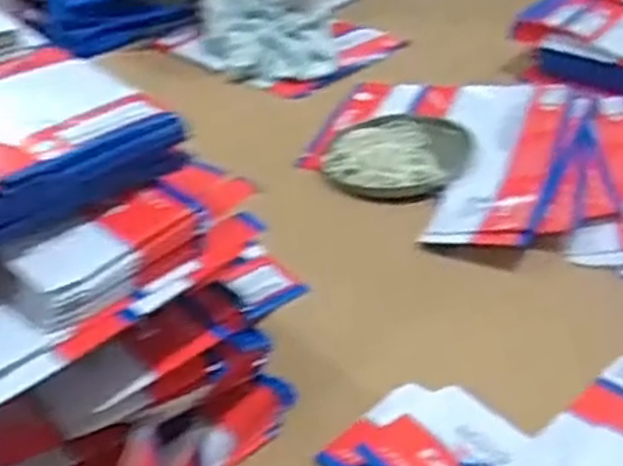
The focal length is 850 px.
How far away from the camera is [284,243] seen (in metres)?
0.88

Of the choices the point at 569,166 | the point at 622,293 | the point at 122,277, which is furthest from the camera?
the point at 569,166

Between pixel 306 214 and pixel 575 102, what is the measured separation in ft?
1.19

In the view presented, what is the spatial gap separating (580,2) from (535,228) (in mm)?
498

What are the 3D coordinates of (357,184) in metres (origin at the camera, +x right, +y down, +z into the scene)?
(0.051, -0.050, 0.919)

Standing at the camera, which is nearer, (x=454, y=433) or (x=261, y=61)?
(x=454, y=433)

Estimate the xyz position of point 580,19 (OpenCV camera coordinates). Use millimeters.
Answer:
(345, -272, 1097)

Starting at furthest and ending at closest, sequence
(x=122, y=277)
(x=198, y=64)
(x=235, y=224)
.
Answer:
(x=198, y=64), (x=235, y=224), (x=122, y=277)

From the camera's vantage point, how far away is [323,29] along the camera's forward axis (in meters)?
1.24

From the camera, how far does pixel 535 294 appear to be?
760mm

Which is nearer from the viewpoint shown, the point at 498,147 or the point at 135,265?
the point at 135,265

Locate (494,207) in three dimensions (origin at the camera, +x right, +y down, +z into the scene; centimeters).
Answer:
(18.2, -2.5, 84.3)

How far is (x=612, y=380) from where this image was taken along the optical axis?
0.64m

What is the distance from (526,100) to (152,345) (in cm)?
64.1

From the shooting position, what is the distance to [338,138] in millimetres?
992

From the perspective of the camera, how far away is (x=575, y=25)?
1092 millimetres

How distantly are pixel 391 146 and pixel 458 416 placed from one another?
0.42 metres

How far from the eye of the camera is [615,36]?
1.07 meters

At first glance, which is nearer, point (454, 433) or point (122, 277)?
point (122, 277)

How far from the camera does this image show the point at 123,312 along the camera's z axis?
1.670ft

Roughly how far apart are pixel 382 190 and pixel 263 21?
436 mm

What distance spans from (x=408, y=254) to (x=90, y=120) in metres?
0.38

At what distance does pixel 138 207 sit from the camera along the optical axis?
0.54 m
